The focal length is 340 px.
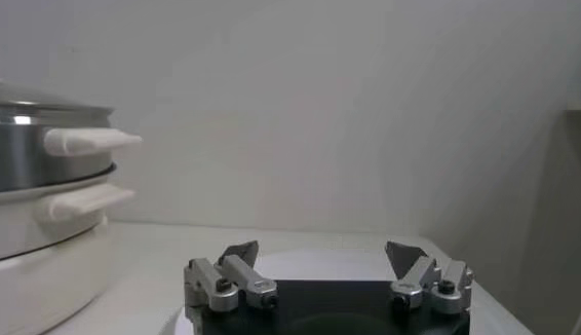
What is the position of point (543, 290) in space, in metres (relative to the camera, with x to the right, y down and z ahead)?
(0.541, 0.262, 0.683)

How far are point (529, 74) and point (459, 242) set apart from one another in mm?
350

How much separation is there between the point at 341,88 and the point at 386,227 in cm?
28.8

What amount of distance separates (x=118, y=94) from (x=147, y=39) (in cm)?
11.5

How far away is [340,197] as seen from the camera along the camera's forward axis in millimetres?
659

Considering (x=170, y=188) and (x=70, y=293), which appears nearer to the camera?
(x=70, y=293)

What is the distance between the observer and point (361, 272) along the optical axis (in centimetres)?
46.5

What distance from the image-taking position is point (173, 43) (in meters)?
0.62

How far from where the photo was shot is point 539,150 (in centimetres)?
63.3

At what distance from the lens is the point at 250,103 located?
636 millimetres

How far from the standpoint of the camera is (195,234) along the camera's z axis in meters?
0.63

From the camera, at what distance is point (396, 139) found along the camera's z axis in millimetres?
637

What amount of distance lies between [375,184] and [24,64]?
695 millimetres

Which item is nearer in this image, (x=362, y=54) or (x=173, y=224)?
(x=362, y=54)

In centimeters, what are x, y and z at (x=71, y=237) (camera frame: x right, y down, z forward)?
(-22.2, 7.1, 35.0)

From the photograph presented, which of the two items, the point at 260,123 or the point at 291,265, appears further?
the point at 260,123

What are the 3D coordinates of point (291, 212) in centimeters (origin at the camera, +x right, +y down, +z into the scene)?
(0.2, 8.8, 66.6)

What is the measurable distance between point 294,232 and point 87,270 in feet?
1.21

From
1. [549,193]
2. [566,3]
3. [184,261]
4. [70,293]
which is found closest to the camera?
[70,293]

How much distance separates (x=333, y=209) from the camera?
663 mm

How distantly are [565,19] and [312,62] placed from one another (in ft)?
1.55

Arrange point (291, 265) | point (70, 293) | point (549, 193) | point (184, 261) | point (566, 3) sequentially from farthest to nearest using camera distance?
point (549, 193) → point (566, 3) → point (184, 261) → point (291, 265) → point (70, 293)

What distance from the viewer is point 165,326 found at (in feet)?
1.18
